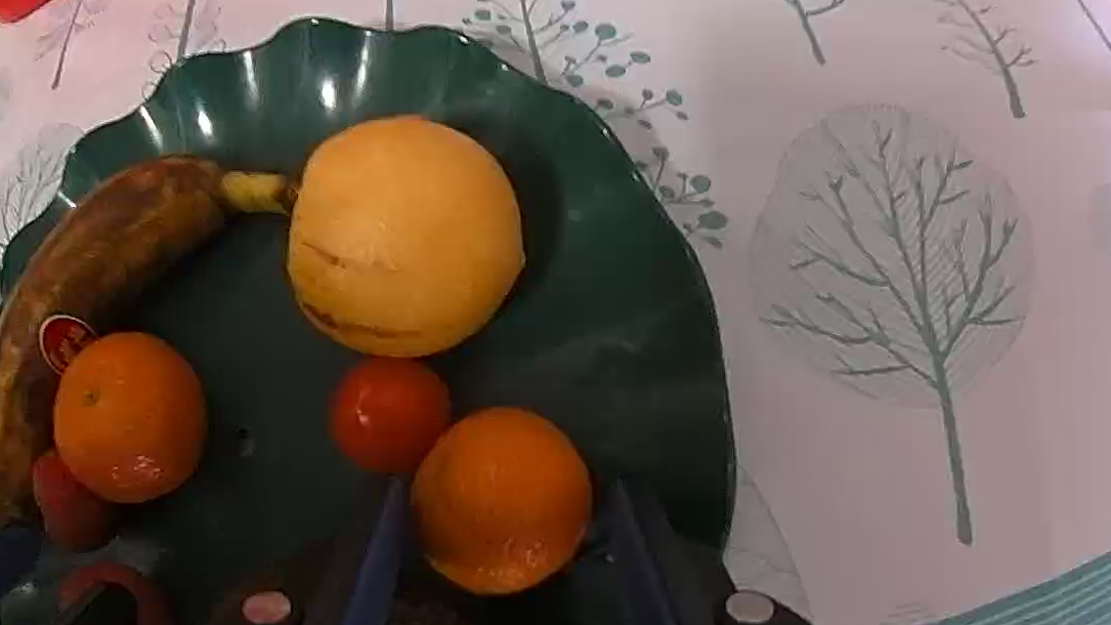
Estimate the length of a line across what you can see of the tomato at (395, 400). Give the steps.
True size ~ 2.7 cm
Endpoints: (351, 460), (422, 365)
Size in pixels = sqrt((422 - 351)**2 + (460 - 365)**2) = 119 px
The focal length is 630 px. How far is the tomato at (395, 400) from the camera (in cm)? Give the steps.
Depth = focal length * true size / size in pixels = 630 * 2.7 / 119 = 14.3 cm
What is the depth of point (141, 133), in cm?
17.5
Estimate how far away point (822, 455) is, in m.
0.14
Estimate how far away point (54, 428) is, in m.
0.14
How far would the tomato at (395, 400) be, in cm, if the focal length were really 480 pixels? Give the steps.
Depth = focal length * true size / size in pixels = 480 * 2.7 / 119 = 10.9 cm
